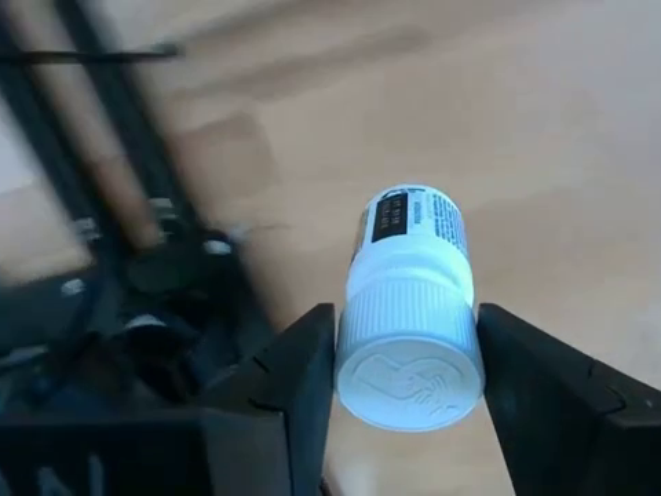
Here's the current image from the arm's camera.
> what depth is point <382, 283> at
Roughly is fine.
The range from the camera to point <382, 283> is 10 cm.
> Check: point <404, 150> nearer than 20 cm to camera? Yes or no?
No
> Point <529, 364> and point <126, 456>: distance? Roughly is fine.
The straight-line distance between point <529, 364> and point <126, 456> is 6 cm.
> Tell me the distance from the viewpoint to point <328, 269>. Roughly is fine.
Seen from the camera, point <328, 269> lies at a depth of 30 cm.
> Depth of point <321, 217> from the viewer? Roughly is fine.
The camera is separated from point <321, 217> by 29 cm.
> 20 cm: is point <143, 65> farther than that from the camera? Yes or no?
Yes
